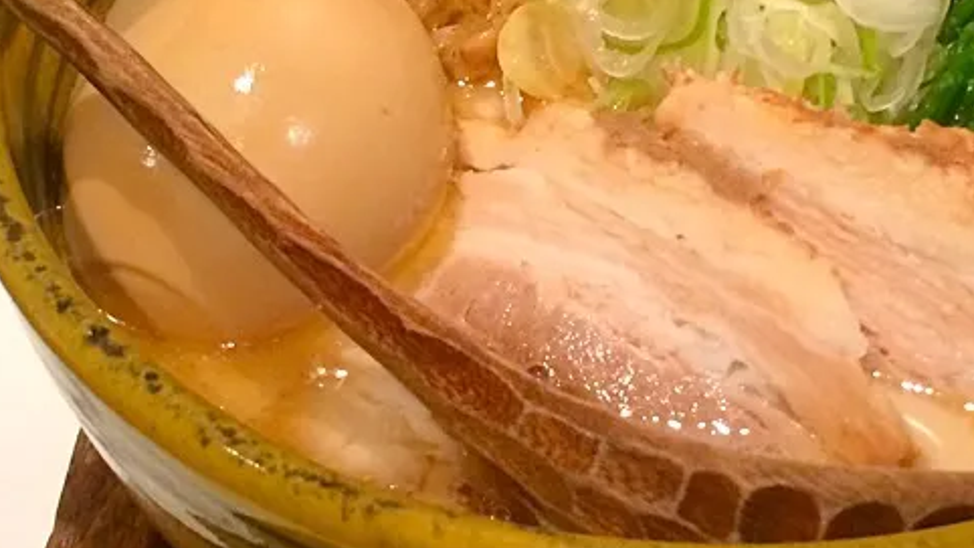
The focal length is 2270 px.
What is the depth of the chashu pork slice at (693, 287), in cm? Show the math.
Opposite edges: (454, 202), (914, 448)
True size ≈ 6.3 cm
Apparent size = sqrt((914 - 454)^2 + (448 - 202)^2) = 522 px
Depth = focal length * true size / apparent size = 2270 * 6.3 / 522 = 27.4 cm
